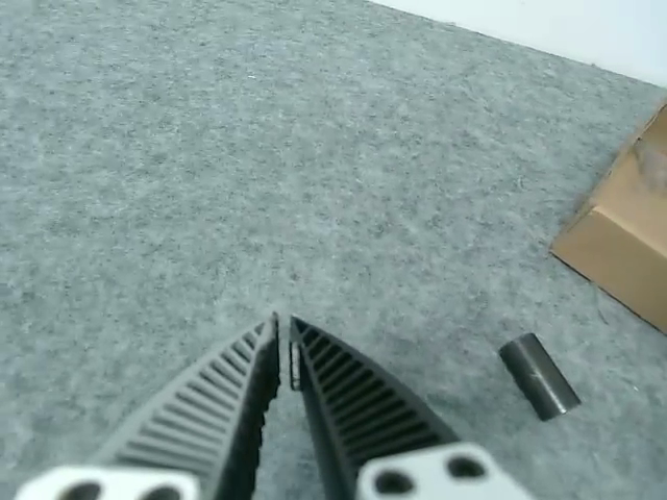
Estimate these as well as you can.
Question: Along the viewing direction, how far away is pixel (496, 358), in centimeters? Just the number.
Answer: 21

Question: Along the viewing direction, how far away is pixel (50, 398), in centimeters? Just the number.
Answer: 17

Question: Along the viewing direction, how far away is pixel (359, 222), in centimeters? Just the number.
Answer: 22

Question: Along the viewing direction, how far away is pixel (88, 194), in centimeters? Just the number.
Answer: 20

Question: Along the viewing direction, how far away is pixel (222, 440), in centimeters? Just the number.
Answer: 9

